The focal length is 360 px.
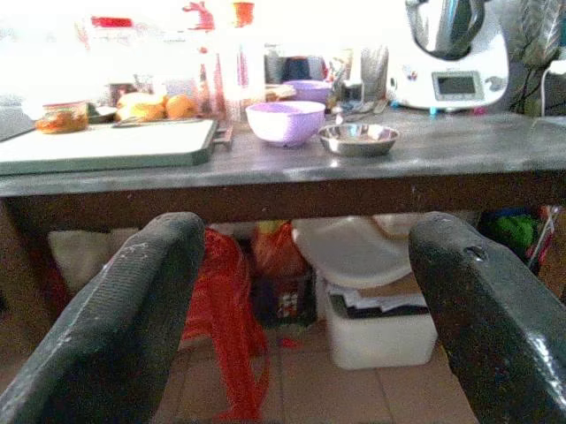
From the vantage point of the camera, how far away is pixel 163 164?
0.543 metres

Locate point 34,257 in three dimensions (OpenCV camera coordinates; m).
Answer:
(-0.422, 0.074, 0.594)

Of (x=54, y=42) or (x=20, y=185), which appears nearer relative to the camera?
(x=20, y=185)

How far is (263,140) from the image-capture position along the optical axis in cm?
67.9

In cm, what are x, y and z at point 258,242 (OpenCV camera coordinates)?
(-8.9, 9.5, 115.6)

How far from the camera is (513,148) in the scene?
59.2 centimetres

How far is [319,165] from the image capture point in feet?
1.753

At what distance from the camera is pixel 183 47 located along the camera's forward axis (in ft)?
3.134

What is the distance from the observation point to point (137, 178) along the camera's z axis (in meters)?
0.506

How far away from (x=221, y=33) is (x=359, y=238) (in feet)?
2.382

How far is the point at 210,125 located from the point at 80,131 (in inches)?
10.41

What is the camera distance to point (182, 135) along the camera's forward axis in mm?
658

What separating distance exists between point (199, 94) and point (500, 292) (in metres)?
0.899

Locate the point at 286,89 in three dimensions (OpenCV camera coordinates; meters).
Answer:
(0.001, -0.302, 0.876)

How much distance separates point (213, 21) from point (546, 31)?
89.8 centimetres

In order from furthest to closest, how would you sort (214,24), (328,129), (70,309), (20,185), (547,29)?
(547,29) → (214,24) → (328,129) → (20,185) → (70,309)

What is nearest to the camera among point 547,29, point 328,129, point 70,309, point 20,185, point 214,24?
point 70,309

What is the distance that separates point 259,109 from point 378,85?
22.90 inches

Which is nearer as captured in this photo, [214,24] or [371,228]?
[214,24]

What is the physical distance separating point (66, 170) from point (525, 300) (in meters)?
0.603

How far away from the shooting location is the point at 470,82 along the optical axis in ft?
2.912

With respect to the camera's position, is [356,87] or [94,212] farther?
[356,87]

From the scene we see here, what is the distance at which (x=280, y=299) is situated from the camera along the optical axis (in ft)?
3.966
